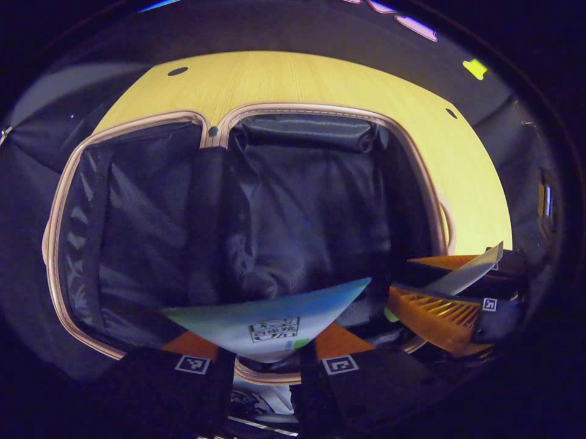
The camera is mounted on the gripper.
Q1. Check which of the spot at (300, 144) and the spot at (392, 302) is farther from the camera.
A1. the spot at (300, 144)

Q2. Tell me the distance from the viewpoint to the spot at (254, 143).
A2. 207 millimeters

Q3. Estimate the camera's range to the spot at (201, 331).
A3. 61 millimeters

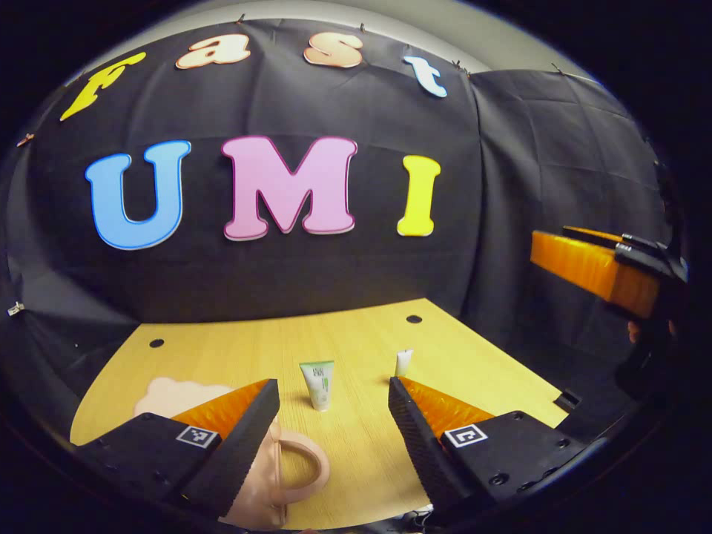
Q4. Check which of the spot at (329, 303) and the spot at (434, 298) is farther from the camera.
A4. the spot at (434, 298)

Q5. Tell me the distance from the viewpoint to the spot at (354, 142).
A5. 596 millimeters

Q6. Estimate the camera's range to the spot at (330, 255).
A6. 692 millimeters

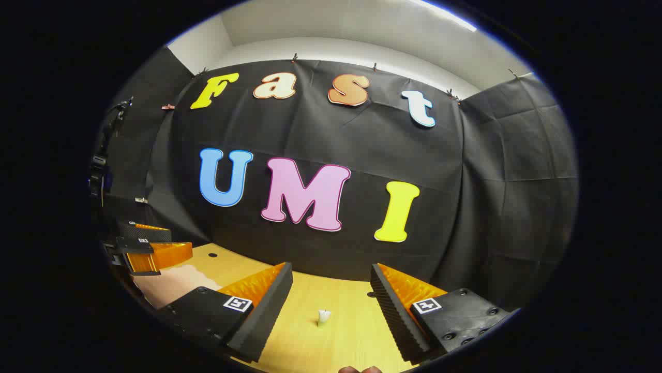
Q7. Tell me the distance from the viewpoint to the spot at (324, 160).
A7. 668 millimeters

Q8. Estimate the camera's range to the spot at (265, 91).
A8. 653 millimeters

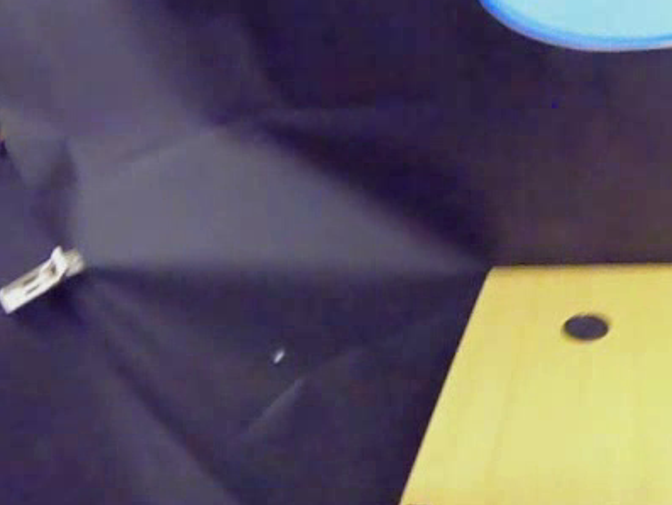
Q9. Tell me the distance from the viewpoint to the spot at (407, 116).
A9. 538 millimeters

Q10. Estimate the camera's range to the spot at (594, 429).
A10. 400 millimeters

